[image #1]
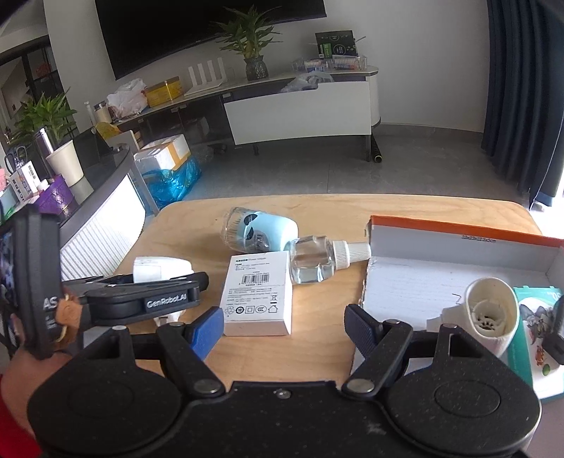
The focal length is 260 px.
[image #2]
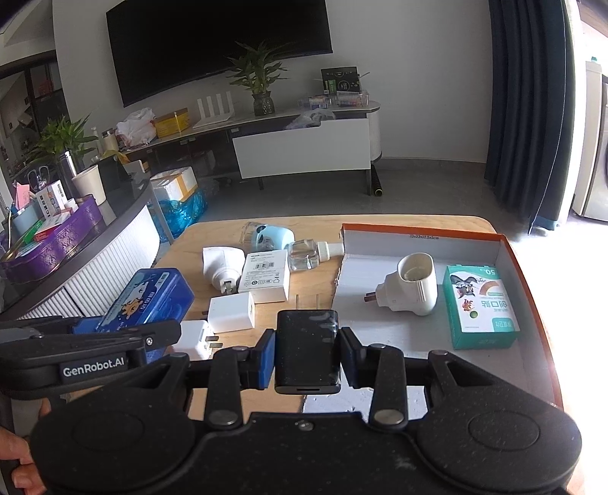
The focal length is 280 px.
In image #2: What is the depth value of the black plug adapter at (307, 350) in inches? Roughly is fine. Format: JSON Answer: {"result_in": 5}
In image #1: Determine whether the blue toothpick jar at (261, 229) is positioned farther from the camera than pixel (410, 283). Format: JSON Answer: {"result": true}
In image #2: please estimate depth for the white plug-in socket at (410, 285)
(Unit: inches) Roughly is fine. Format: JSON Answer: {"result_in": 10}
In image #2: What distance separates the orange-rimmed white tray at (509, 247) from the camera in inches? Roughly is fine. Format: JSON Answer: {"result_in": 11}
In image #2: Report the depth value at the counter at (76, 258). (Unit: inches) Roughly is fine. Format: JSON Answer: {"result_in": 16}
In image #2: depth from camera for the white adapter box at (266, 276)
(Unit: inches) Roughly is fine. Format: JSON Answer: {"result_in": 13}
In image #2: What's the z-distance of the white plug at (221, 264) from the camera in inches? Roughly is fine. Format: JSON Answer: {"result_in": 13}
